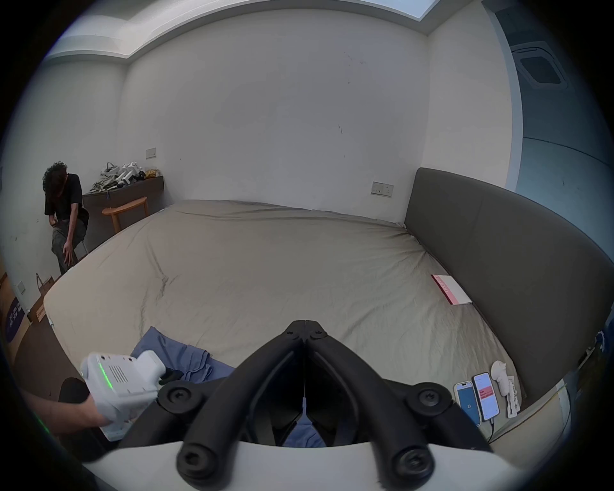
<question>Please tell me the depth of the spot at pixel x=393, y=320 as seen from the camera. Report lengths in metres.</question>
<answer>0.510 meters.</answer>
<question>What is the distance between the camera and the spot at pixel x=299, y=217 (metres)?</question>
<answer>1.217 meters.</answer>
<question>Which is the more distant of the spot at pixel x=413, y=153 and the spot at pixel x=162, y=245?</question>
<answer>The spot at pixel x=413, y=153.</answer>
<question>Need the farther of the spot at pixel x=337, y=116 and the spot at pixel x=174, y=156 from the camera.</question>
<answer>The spot at pixel x=174, y=156.</answer>
